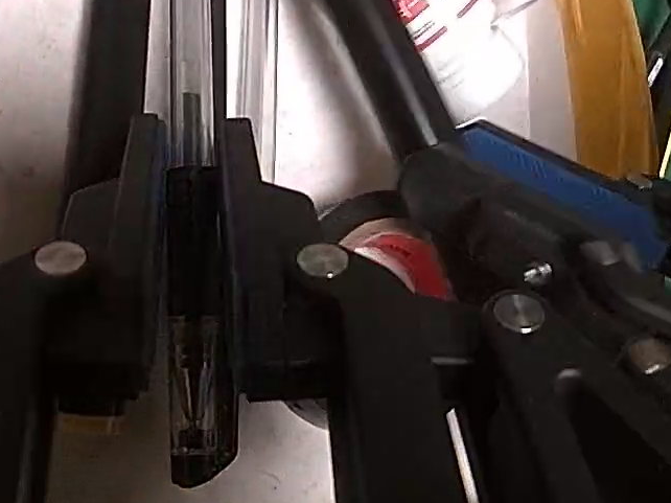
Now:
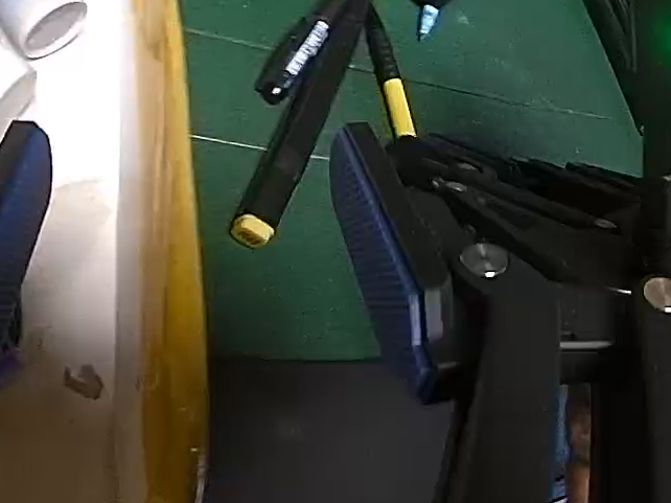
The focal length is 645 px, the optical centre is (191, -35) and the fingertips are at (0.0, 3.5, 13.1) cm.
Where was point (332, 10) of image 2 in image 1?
[663, 46]
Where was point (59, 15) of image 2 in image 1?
[520, 2]
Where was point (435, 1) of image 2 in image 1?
out of view
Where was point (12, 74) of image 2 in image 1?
[509, 65]
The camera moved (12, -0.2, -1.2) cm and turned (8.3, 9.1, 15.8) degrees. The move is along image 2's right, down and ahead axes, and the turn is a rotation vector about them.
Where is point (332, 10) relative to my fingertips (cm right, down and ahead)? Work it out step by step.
Same point in image 1: (663, 46)
Lens distortion: too large to triangulate
Depth by eye ~ 27.4 cm
Right of the camera = (x - centre x) * depth / focal length = (332 - 191) * 27.4 / 645 = 6.0 cm
Down from the camera = (y - centre y) * depth / focal length = (10 - (-35)) * 27.4 / 645 = 1.9 cm
Offset = (right, down, depth) - fingertips = (6.0, 1.9, 27.4) - (0.0, 3.5, 13.1) = (6.0, -1.6, 14.3) cm
If I closed now, would that point be between the fingertips? no
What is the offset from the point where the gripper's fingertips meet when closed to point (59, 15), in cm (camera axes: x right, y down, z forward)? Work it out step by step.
Same point in image 1: (520, 2)
Lens distortion: too large to triangulate
Depth by eye ~ 20.9 cm
Right of the camera = (x - centre x) * depth / focal length = (59 - 191) * 20.9 / 645 = -4.3 cm
Down from the camera = (y - centre y) * depth / focal length = (15 - (-35)) * 20.9 / 645 = 1.6 cm
Offset = (right, down, depth) - fingertips = (-4.3, 1.6, 20.9) - (0.0, 3.5, 13.1) = (-4.3, -1.9, 7.8) cm
If I closed now, would that point be between the fingertips? no
